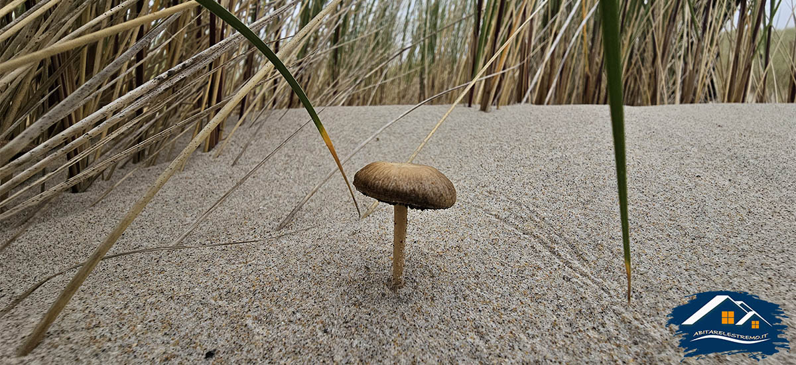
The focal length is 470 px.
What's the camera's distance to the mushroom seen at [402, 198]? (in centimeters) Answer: From the look of it, the mushroom seen at [402, 198] is 17.3 centimetres from the camera.
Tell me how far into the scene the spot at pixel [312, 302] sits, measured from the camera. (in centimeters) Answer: In this image, the depth of the spot at pixel [312, 302] is roughly 19.7 centimetres.
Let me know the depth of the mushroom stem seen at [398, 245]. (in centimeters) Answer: From the lens, the mushroom stem seen at [398, 245] is about 19.6 centimetres away.
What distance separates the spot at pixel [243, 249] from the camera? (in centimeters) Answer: The camera's distance to the spot at pixel [243, 249] comes out to 24.0 centimetres.
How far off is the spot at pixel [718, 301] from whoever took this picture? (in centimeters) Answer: The spot at pixel [718, 301] lies at roughly 19.2 centimetres from the camera.
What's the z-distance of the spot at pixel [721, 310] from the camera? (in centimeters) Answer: Relative to the camera, the spot at pixel [721, 310] sits at a depth of 18.8 centimetres.
